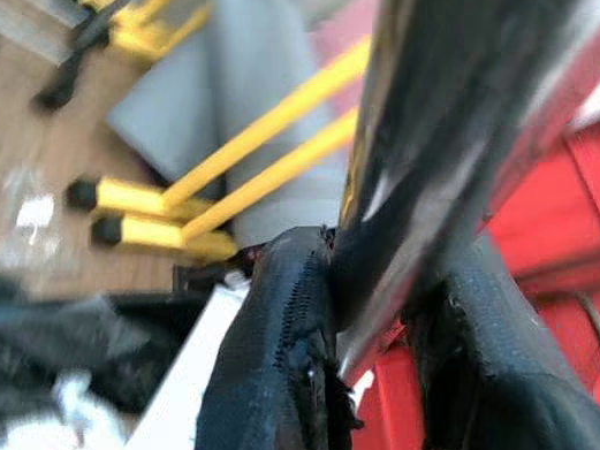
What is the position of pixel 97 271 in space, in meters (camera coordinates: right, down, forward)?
(-0.391, 0.089, 0.923)

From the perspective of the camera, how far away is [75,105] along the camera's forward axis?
1030 mm

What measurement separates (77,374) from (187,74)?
64.5cm

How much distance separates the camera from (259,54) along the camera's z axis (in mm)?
951

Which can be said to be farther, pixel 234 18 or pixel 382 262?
pixel 234 18

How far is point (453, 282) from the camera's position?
0.07 metres

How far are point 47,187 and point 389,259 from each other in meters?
0.99

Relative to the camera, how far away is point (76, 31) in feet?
3.52

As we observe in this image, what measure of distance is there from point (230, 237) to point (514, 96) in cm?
93.2

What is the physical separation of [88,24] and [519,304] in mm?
1207

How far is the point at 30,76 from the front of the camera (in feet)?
3.19

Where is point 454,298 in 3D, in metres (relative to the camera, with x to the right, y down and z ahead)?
(0.021, 0.010, 0.064)

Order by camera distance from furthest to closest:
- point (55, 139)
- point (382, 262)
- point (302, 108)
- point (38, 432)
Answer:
point (55, 139)
point (302, 108)
point (38, 432)
point (382, 262)

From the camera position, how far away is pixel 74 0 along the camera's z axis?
1082 millimetres

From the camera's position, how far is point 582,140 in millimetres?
742

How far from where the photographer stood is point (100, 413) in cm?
65.1

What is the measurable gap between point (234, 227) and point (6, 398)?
0.46 metres

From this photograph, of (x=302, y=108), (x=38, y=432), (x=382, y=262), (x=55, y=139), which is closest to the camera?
(x=382, y=262)

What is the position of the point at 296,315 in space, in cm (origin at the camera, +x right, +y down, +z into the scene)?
(0.0, 1.2, 6.5)

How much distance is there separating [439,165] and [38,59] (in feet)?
3.79

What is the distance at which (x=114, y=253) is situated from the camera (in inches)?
37.85

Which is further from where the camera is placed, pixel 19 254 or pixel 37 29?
pixel 37 29
